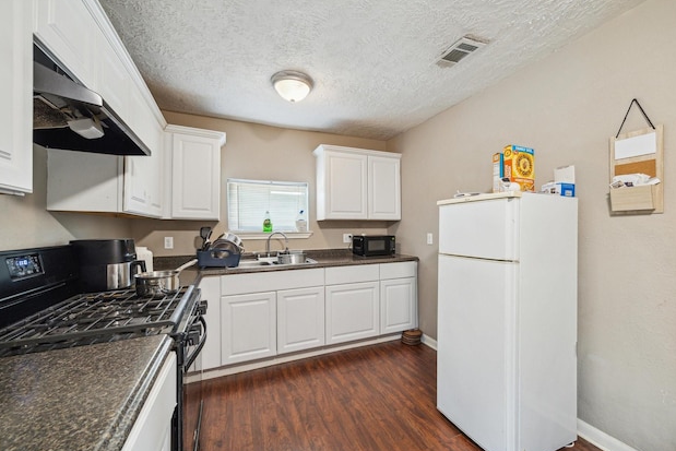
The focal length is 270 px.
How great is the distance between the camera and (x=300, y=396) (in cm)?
202

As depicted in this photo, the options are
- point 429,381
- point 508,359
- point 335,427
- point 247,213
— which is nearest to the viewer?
point 508,359

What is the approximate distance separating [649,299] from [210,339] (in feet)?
9.29

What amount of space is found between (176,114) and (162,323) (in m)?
2.53

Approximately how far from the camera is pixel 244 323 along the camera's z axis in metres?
2.34

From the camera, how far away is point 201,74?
6.92 feet

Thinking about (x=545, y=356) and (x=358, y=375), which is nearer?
(x=545, y=356)

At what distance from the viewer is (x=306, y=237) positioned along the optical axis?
3.29m

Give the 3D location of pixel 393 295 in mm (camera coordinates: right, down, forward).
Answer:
(607, 758, 2947)

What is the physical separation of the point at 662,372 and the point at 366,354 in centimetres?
198

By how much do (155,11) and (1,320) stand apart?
1614mm

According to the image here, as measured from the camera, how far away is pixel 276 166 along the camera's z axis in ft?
10.5

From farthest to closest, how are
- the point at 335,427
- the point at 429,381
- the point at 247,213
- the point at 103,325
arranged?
the point at 247,213 → the point at 429,381 → the point at 335,427 → the point at 103,325

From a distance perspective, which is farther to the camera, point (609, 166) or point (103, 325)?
point (609, 166)

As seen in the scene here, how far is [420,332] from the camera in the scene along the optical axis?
9.71ft

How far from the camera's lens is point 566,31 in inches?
64.3

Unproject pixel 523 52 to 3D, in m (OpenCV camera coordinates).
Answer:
(1.27, -1.17, 1.84)

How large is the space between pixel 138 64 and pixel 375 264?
8.46ft

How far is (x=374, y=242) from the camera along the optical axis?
124 inches

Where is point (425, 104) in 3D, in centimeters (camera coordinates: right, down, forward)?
(85, -118, 264)

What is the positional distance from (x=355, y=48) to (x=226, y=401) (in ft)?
8.60

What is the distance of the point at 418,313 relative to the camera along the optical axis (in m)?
3.08

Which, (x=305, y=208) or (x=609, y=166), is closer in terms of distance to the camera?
(x=609, y=166)
